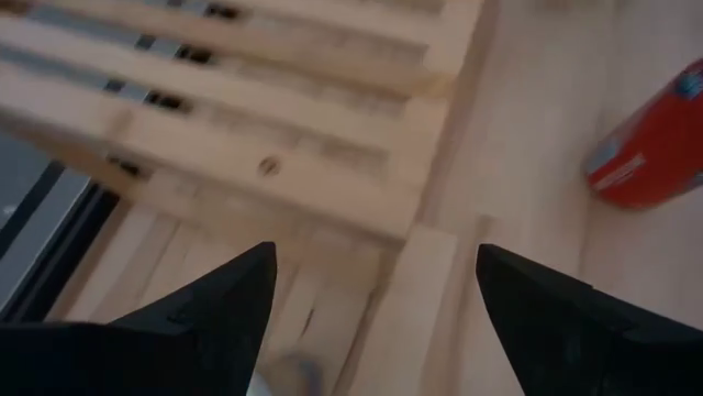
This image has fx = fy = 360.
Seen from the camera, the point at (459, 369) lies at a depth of 10.0 inches.
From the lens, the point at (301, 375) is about 10.2 inches away.
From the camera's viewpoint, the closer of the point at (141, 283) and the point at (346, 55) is the point at (346, 55).
